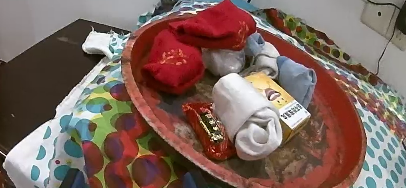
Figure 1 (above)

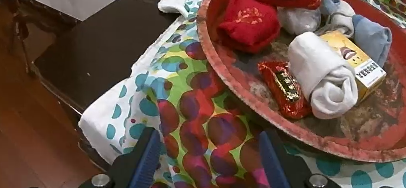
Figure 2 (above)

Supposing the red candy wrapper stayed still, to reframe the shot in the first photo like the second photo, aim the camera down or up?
Down
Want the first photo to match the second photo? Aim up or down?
Down
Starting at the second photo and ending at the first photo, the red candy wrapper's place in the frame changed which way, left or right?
Left
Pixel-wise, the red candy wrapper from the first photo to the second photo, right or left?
Right
